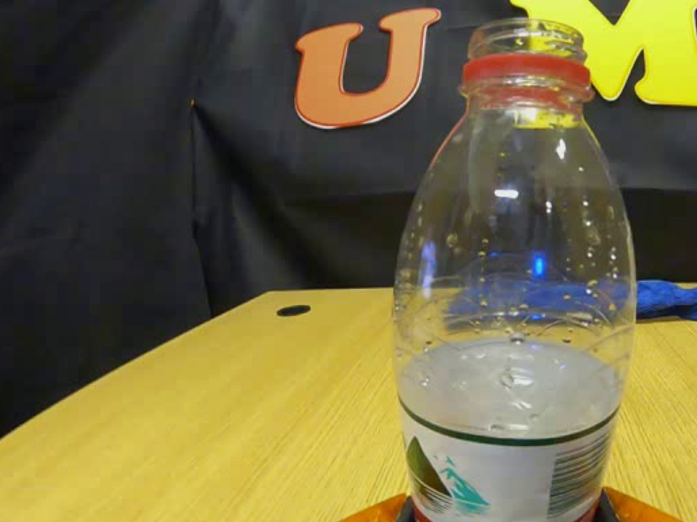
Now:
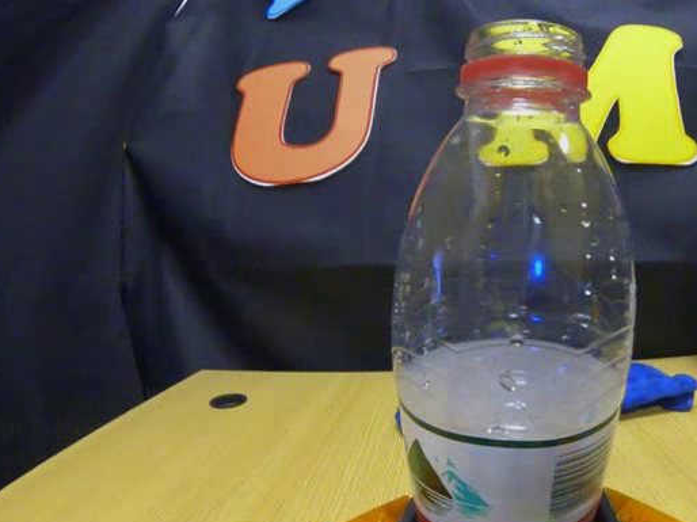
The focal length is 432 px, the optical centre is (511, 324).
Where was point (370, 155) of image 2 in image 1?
[422, 98]
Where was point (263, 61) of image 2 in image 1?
[318, 24]
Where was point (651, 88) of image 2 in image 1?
[673, 40]
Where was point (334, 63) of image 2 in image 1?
[384, 23]
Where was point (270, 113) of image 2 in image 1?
[328, 67]
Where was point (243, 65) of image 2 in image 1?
[299, 28]
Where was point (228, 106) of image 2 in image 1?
[289, 63]
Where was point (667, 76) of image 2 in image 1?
[689, 29]
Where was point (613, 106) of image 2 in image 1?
[638, 55]
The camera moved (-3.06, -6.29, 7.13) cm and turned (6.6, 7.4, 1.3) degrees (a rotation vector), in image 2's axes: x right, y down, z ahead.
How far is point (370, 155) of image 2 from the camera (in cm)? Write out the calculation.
Match in image 1: (422, 98)
Lens distortion: too large to triangulate
Depth ≈ 56.1 cm
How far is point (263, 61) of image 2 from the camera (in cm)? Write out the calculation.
Match in image 1: (318, 24)
Lens distortion: too large to triangulate
Depth ≈ 52.2 cm
